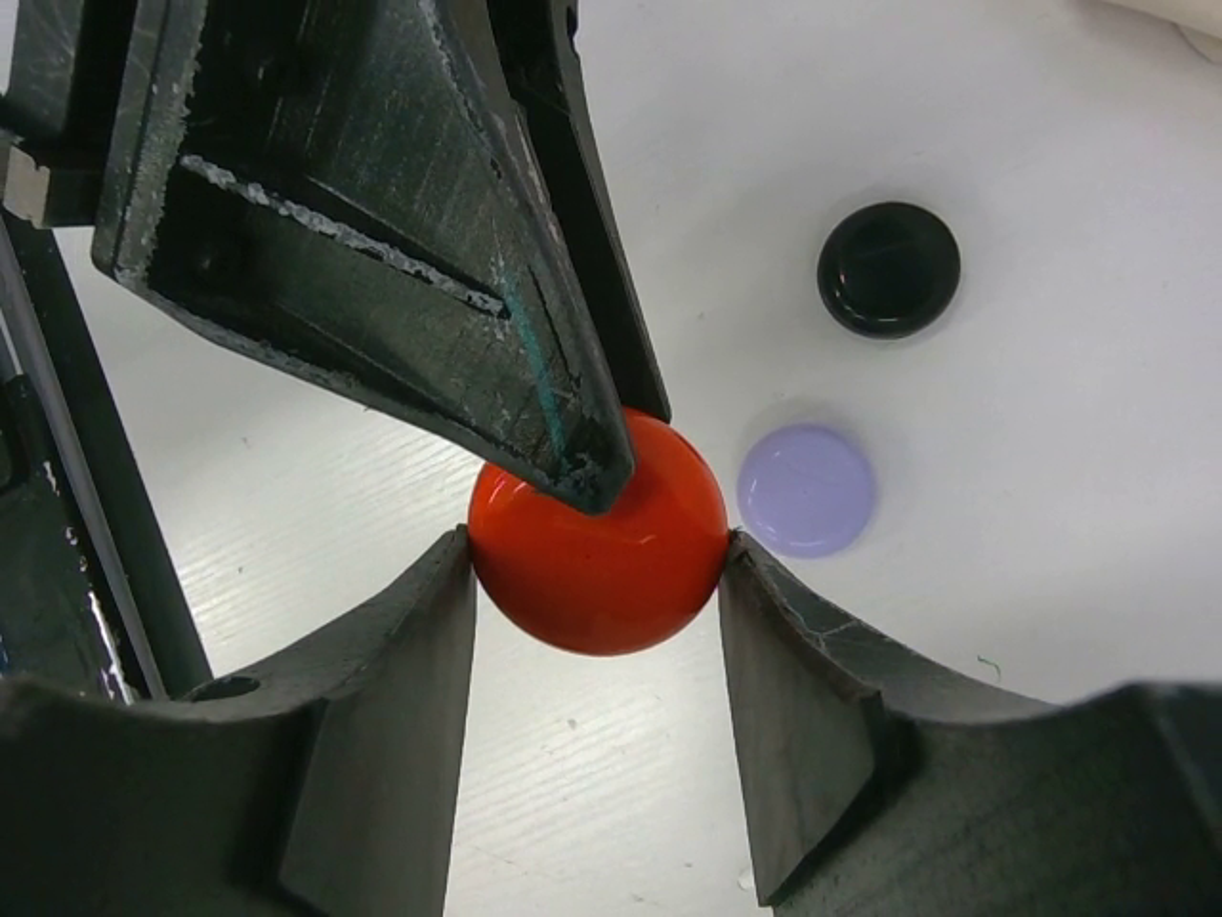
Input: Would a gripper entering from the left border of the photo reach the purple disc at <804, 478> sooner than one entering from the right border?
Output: no
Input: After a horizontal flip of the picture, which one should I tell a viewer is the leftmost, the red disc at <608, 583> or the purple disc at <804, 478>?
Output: the purple disc
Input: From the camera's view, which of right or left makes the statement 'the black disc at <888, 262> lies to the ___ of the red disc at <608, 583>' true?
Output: right
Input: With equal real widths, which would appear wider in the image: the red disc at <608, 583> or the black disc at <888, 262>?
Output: the red disc
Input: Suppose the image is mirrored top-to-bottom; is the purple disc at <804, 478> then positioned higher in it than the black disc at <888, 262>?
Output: yes
